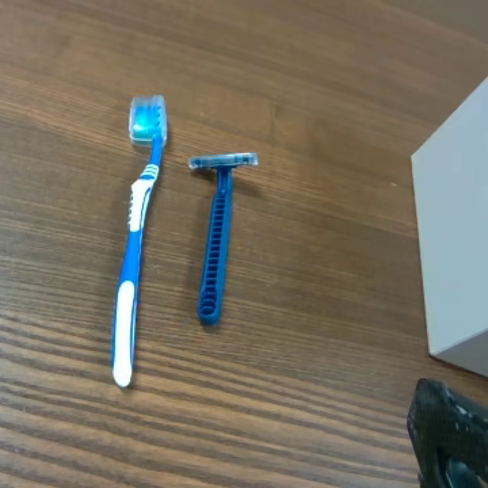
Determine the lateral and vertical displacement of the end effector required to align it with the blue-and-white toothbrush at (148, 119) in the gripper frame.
3cm left, then 2cm up
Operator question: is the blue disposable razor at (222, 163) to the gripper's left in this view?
No
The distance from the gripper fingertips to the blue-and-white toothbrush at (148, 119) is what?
22cm
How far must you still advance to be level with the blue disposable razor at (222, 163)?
20cm
